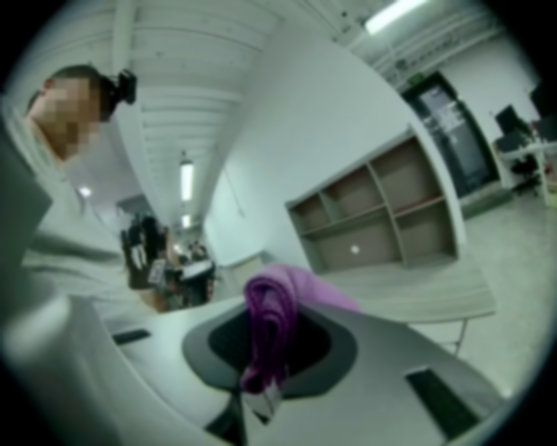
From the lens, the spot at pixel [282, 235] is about 1.35 m away.
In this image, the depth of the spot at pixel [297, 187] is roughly 1.06 m.
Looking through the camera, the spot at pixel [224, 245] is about 2.91 m away.
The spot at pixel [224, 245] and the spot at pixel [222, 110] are 2.54 m apart.
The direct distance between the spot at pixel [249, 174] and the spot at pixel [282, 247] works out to 0.90 m.
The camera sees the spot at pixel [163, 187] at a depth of 2.19 m.
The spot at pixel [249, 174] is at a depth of 1.48 m.
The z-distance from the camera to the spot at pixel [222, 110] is 1.40 m.
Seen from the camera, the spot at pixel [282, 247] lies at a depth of 1.40 m.
